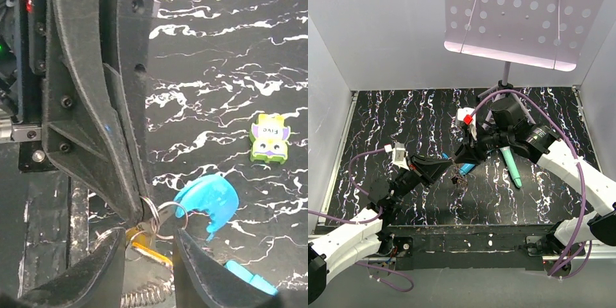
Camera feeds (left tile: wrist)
Relative to the camera, the small yellow-green tile located at <269, 137> sits at a depth of 448 mm.
Looking through the camera, the yellow-headed key located at <147, 243> is about 159 mm away.
The small yellow-green tile located at <269, 137> is approximately 54 mm in width.
